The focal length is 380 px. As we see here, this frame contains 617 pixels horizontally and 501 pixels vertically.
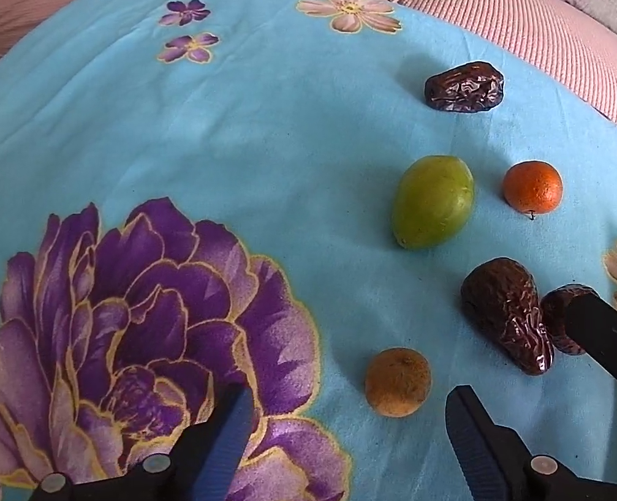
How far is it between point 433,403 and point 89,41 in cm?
33.0

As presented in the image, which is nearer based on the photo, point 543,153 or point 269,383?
point 269,383

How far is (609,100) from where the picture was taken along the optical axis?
311 mm

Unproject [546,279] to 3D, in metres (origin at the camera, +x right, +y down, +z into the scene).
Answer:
(0.126, 0.013, 0.171)

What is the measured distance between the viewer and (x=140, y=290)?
0.14m

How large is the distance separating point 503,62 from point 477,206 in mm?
181

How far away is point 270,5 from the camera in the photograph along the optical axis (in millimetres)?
264

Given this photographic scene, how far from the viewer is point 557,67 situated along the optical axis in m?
0.32

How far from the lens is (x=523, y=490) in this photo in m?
0.06

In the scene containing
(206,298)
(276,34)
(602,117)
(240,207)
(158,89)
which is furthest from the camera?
(602,117)

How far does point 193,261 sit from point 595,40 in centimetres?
62.2

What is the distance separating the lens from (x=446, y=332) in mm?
150

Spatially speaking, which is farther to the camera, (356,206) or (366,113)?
(366,113)

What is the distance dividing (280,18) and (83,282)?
23.6 centimetres

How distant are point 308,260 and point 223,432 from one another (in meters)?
0.09

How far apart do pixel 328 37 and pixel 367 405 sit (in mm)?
248

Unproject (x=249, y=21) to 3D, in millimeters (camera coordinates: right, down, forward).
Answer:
(-49, -176, 249)

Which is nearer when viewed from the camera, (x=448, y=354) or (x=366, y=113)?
(x=448, y=354)

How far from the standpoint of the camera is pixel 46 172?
165mm

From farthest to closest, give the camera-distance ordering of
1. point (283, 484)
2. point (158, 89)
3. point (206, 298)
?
1. point (158, 89)
2. point (206, 298)
3. point (283, 484)

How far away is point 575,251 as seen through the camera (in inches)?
7.24

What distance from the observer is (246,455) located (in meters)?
0.12

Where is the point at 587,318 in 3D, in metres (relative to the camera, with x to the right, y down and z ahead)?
(0.104, 0.023, 0.110)
